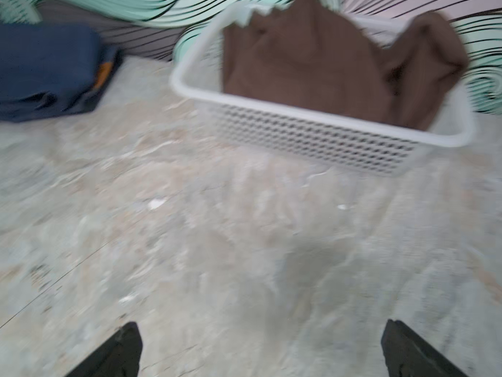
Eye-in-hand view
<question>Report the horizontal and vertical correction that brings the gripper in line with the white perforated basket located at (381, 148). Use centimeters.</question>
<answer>Right 14.6 cm / up 0.5 cm</answer>
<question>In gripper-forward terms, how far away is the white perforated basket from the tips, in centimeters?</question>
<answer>22.3 cm</answer>
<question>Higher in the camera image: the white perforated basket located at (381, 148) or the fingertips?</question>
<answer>The white perforated basket located at (381, 148)</answer>
